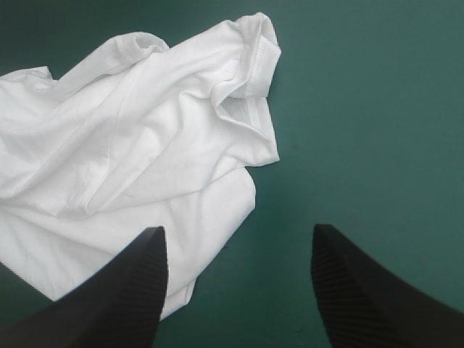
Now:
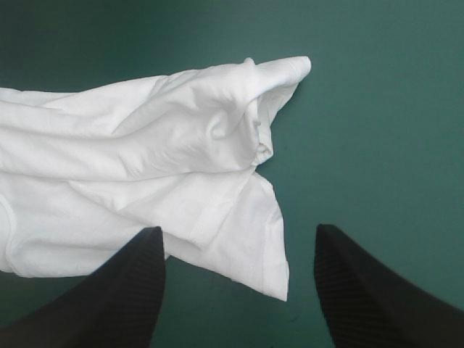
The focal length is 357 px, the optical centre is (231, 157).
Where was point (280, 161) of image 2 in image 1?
[287, 160]
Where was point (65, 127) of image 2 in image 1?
[58, 121]
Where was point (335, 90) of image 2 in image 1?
[352, 84]
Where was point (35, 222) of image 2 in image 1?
[28, 221]
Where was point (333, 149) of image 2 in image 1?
[348, 150]
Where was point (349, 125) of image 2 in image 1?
[367, 124]
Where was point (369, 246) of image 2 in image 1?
[384, 256]
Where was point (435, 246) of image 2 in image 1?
[455, 257]
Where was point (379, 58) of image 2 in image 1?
[403, 49]
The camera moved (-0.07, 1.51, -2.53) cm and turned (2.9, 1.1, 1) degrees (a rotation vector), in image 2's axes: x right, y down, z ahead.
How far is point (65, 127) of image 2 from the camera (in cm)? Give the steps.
Same point in image 1: (58, 121)
Lens distortion: small
Without the rotation = (58, 121) rotated by (-2.9, -1.1, -1) degrees = (50, 142)
Shift in x = 50 - 65 = -15 px
Pixels from centre = 50 - 231 = -181 px
Depth = (focal length × move right - pixels from centre × move ahead) / shift = (357 × (-0.07) - (-181) × (-2.53)) / (-15) = (-24.99 - 457.93) / (-15) = -482.92 / (-15) = 32.2 cm
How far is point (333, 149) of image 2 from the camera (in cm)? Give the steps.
Same point in image 1: (348, 150)
Lens distortion: small
Without the rotation = (348, 150) rotated by (-2.9, -1.1, -1) degrees = (340, 166)
Shift in y = 166 - 149 = 17 px
Pixels from centre = 166 - 157 = 9 px
Depth = (focal length × move down - pixels from centre × move ahead) / shift = (357 × 1.51 - 9 × (-2.53)) / 17 = (539.07 - (-22.77)) / 17 = 561.84 / 17 = 33.0 cm
